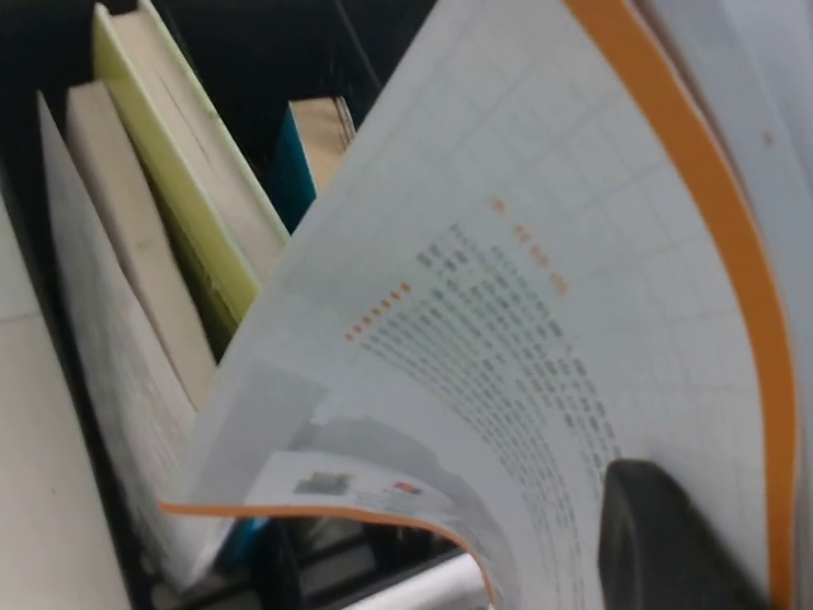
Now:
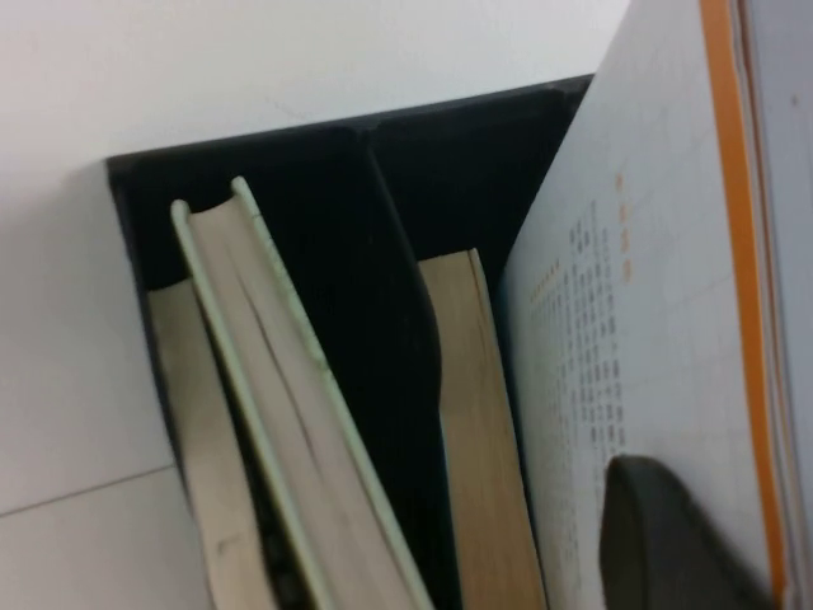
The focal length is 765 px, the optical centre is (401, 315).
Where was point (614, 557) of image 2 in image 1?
on the gripper
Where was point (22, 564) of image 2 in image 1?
out of view
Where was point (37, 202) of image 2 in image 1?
out of view
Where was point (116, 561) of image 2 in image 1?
out of view
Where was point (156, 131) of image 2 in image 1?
out of view
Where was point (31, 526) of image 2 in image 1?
out of view
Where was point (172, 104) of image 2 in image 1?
out of view
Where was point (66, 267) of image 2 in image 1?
out of view
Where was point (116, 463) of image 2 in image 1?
out of view
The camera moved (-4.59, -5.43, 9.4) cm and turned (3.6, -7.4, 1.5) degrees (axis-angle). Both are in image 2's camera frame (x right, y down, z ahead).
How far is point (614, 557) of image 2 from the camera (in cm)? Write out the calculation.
In image 1: it moves with the camera, so can't triangulate
Depth by eye ~ 10.5 cm
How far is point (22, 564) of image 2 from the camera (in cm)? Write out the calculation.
In image 1: out of view, so can't triangulate
Depth by eye ~ 45.4 cm
